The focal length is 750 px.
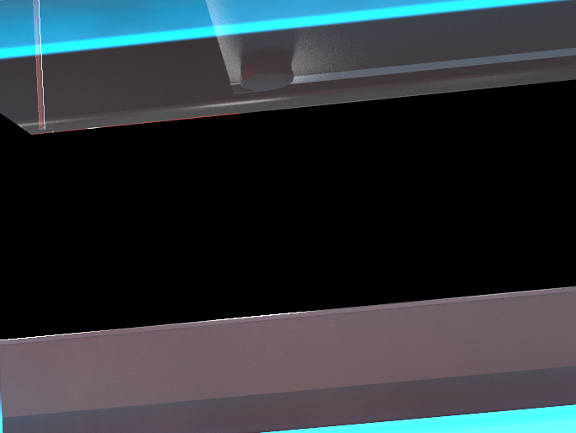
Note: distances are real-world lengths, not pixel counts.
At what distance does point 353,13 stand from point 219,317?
1777mm

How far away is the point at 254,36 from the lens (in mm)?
629

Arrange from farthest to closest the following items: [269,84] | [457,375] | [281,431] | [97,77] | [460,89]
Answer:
[281,431] > [457,375] > [460,89] > [269,84] > [97,77]

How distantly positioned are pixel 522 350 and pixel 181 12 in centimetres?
114

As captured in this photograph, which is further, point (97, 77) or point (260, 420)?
point (260, 420)

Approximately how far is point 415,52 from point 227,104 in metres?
0.22

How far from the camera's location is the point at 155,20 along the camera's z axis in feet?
1.89

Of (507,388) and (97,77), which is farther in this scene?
(507,388)

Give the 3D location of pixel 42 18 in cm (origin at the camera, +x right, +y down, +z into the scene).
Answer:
(-18, -15, 55)

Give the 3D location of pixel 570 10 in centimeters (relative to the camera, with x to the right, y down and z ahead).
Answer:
(24, -18, 64)

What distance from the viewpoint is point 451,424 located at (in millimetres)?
1523

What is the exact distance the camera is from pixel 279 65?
71cm

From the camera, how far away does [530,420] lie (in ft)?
4.88

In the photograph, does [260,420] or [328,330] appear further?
[260,420]

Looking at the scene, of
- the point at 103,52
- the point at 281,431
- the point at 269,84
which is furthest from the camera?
the point at 281,431

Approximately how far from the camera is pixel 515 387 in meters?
1.67

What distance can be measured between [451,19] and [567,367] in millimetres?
1245

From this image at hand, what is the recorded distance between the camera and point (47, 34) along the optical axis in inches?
22.9

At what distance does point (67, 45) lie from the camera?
61 centimetres

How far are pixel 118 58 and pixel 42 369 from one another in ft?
3.34

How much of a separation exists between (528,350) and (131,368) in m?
0.79

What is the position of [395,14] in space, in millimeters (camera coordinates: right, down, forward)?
(88, -165, 613)

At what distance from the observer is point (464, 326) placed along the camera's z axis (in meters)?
1.49
